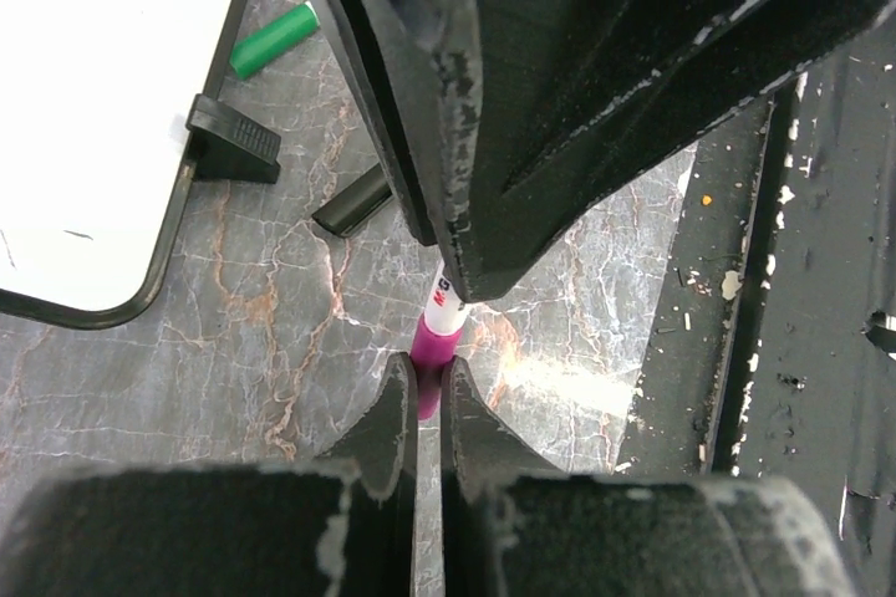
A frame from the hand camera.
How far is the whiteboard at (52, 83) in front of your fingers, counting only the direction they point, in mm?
67 mm

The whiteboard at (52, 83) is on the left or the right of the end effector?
left

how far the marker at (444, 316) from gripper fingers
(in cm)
3.0 cm

